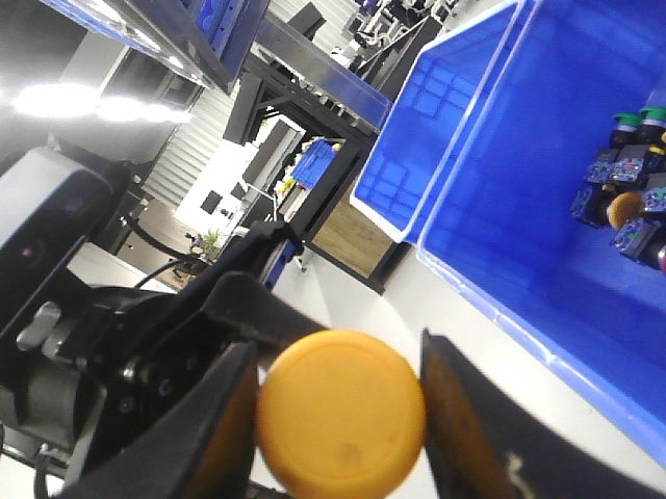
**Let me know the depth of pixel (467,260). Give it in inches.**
Roughly 22.3 in.

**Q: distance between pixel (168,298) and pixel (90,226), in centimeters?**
I get 3.8 cm.

